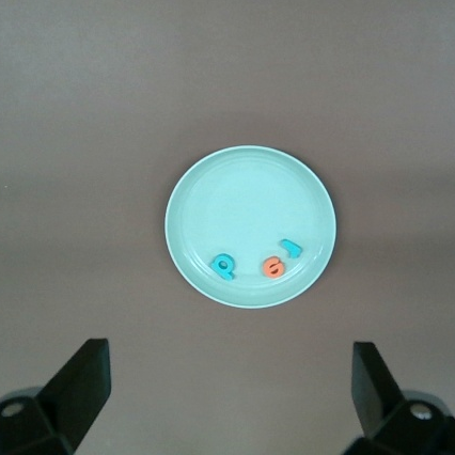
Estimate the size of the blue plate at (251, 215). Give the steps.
Actual size: about 19.8 cm
Edge pixels: (166, 227), (335, 227)
Apparent size = 335 - 166 = 169 px
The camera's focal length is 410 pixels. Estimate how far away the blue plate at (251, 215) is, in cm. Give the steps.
Distance = focal length * actual size / apparent size = 410 * 19.8 / 169 = 48.0 cm
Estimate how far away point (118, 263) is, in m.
0.52
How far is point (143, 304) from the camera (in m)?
0.53
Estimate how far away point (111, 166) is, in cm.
48.9
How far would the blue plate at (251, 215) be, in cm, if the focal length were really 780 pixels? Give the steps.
Distance = focal length * actual size / apparent size = 780 * 19.8 / 169 = 91.4 cm
